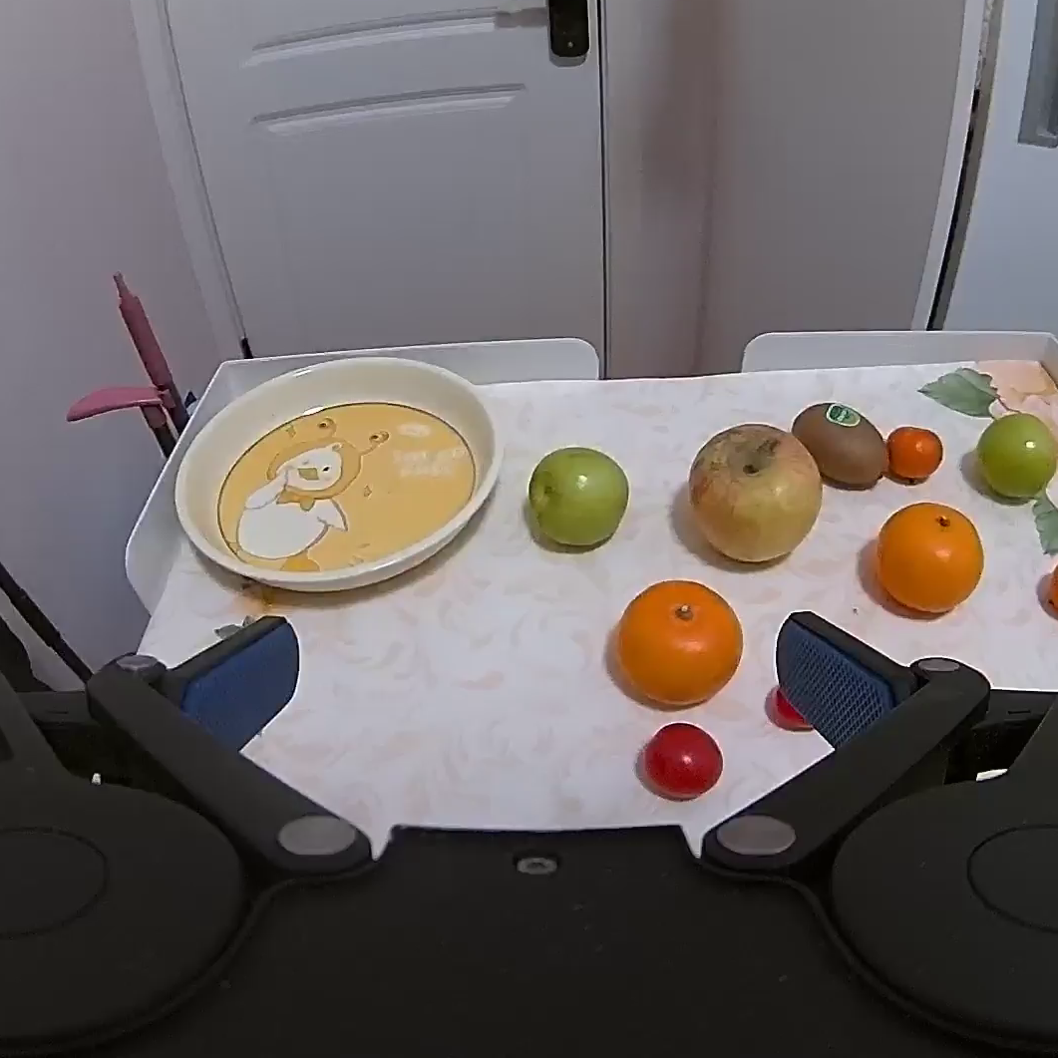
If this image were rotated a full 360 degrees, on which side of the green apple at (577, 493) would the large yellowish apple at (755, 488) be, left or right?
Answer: right
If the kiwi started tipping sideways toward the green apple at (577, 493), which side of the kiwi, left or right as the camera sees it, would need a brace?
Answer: left
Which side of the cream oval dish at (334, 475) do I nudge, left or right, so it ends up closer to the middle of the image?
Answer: left
